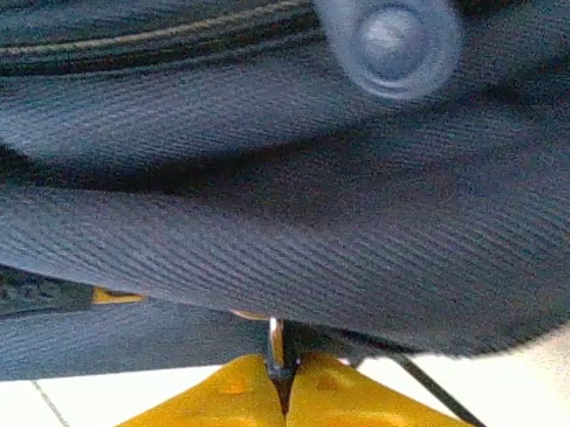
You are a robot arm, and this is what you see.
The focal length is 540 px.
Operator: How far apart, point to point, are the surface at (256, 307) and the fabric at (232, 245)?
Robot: 0.9 centimeters
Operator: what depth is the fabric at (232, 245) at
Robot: 6.6 centimeters
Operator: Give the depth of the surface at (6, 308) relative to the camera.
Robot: 7.5 centimeters
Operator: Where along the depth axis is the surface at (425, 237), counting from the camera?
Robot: 6.9 centimeters
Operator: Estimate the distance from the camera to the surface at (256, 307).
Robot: 6.8 centimeters
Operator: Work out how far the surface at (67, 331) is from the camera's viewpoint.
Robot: 8.4 centimeters
